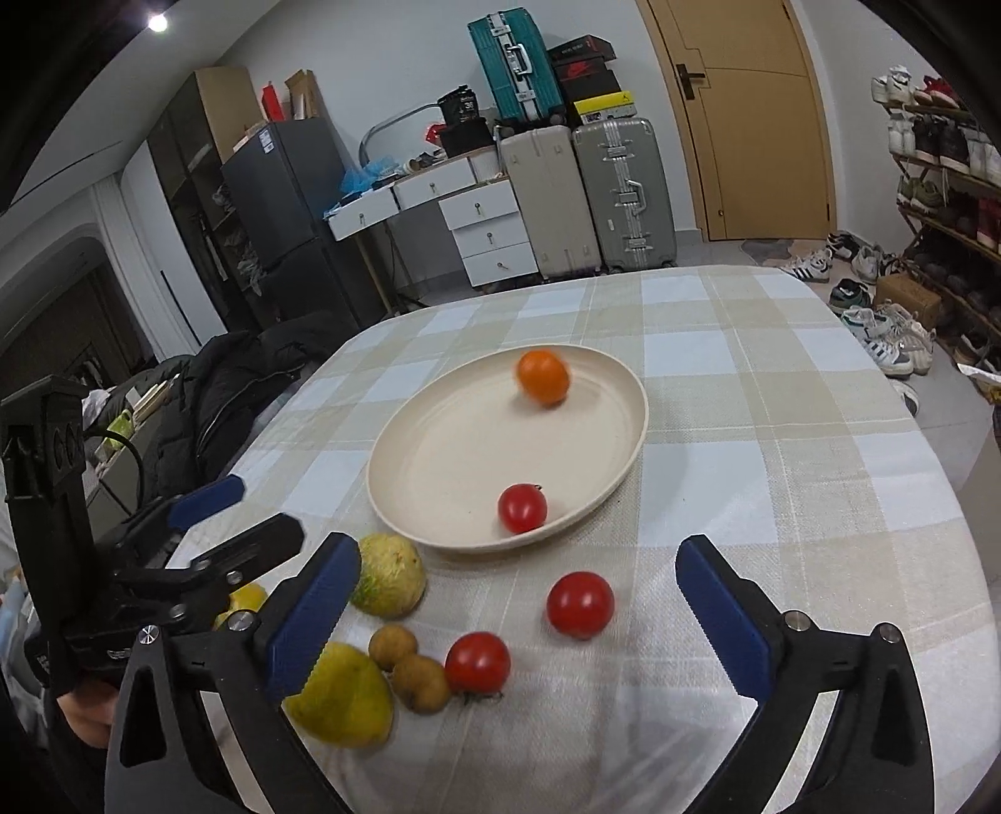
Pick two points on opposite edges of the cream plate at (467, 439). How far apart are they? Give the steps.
Actual size ≈ 18.8 cm
Edge pixels: (378, 514), (641, 382)
Apparent size = √((641 − 378)² + (514 − 382)²) = 294 px
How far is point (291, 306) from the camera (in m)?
2.163
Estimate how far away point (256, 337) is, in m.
0.778
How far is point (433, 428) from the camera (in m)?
0.312
